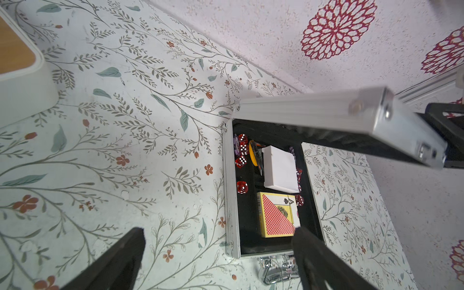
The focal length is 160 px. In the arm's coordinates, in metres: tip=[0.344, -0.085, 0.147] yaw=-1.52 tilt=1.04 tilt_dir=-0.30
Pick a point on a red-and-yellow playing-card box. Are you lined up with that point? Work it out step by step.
Red-and-yellow playing-card box: pixel (276, 215)
Going straight down, the gripper lands at: (165, 234)
Gap right in the picture ~ 0.173 m
Gap up in the picture ~ 0.024 m
Picture right, in the arm's axes = (cos(yaw), sin(yaw)) = (cos(-1.52), sin(-1.52)) = (0.051, -0.999)
Picture up, in the arm's axes = (-sin(yaw), cos(yaw)) = (0.999, 0.051)
Move = gap right * picture right + gap up * picture up = 0.173 * (0.051, -0.999) + 0.024 * (0.999, 0.051) = (0.033, -0.172) m
Target = tip + move = (0.344, -0.085) + (0.033, -0.172) = (0.377, -0.257) m
Distance to move = sqrt(0.033**2 + (-0.172)**2) = 0.175 m
Lined up (within 0.02 m)? 0.175 >= 0.02, so no
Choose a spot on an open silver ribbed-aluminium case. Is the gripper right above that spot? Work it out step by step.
Open silver ribbed-aluminium case: pixel (230, 187)
Going straight down, the gripper lands at: (165, 234)
Gap right in the picture ~ 0.088 m
Gap up in the picture ~ 0.062 m
Picture right, in the arm's axes = (cos(yaw), sin(yaw)) = (cos(-1.52), sin(-1.52)) = (0.051, -0.999)
Picture up, in the arm's axes = (-sin(yaw), cos(yaw)) = (0.999, 0.051)
Move = gap right * picture right + gap up * picture up = 0.088 * (0.051, -0.999) + 0.062 * (0.999, 0.051) = (0.066, -0.085) m
Target = tip + move = (0.344, -0.085) + (0.066, -0.085) = (0.410, -0.170) m
Distance to move = sqrt(0.066**2 + (-0.085)**2) = 0.108 m
Lined up (within 0.02 m)? 0.108 >= 0.02, so no
